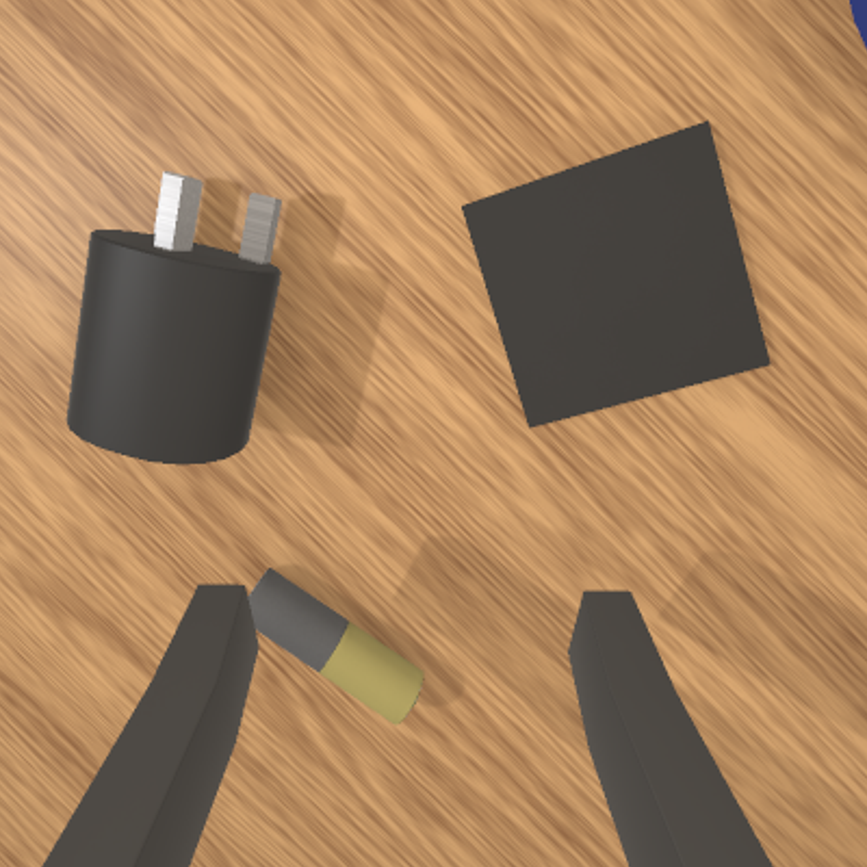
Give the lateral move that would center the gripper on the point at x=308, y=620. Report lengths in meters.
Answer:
0.027 left
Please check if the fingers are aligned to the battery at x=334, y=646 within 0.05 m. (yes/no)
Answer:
Yes
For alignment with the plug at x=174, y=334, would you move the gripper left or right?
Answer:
left
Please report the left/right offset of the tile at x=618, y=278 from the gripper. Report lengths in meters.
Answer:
0.046 right
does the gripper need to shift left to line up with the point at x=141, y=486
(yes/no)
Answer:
Yes
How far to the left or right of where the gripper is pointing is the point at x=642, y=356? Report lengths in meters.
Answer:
0.052 right
